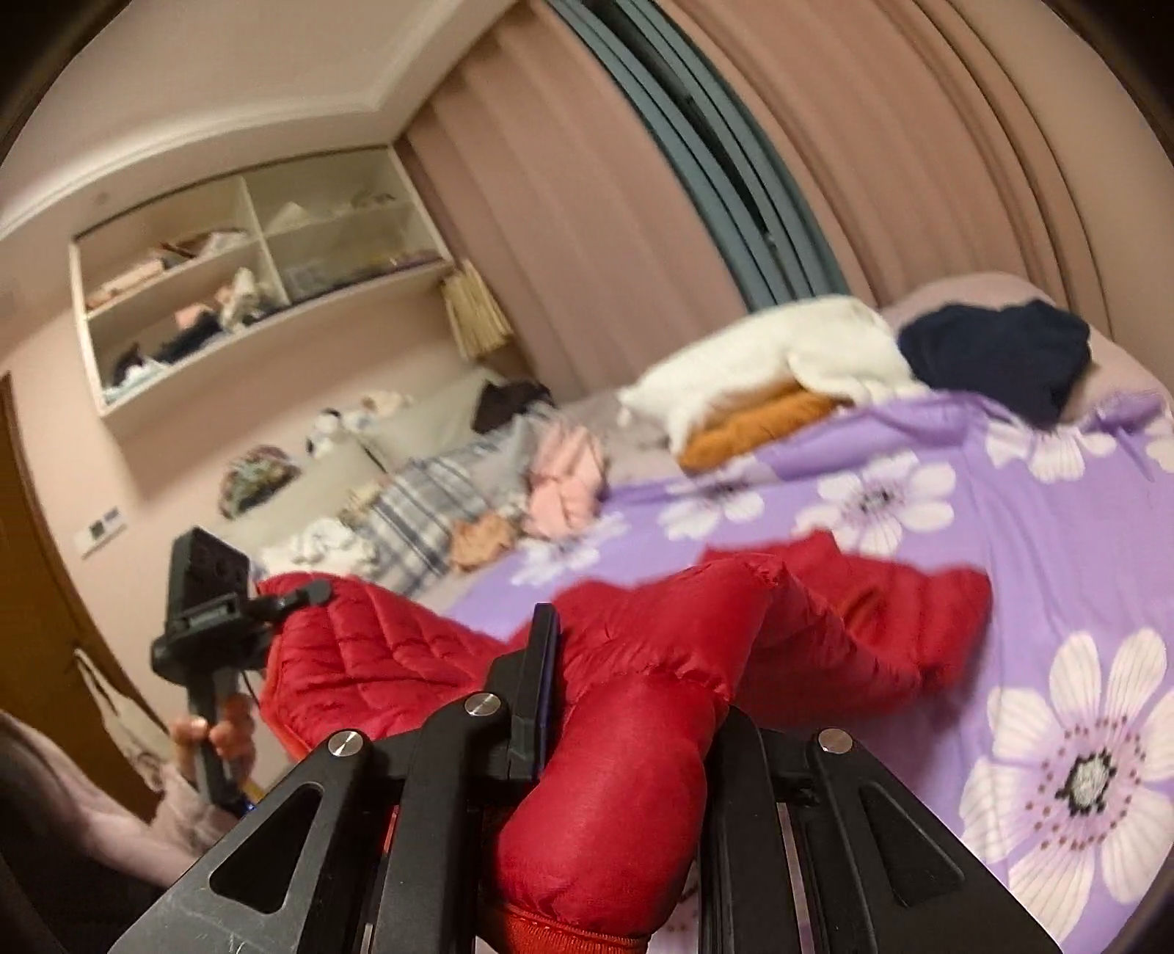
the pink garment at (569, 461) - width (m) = 0.160
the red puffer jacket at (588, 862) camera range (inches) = 2.0
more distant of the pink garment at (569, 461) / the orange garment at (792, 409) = pink garment
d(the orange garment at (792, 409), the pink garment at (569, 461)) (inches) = 20.1
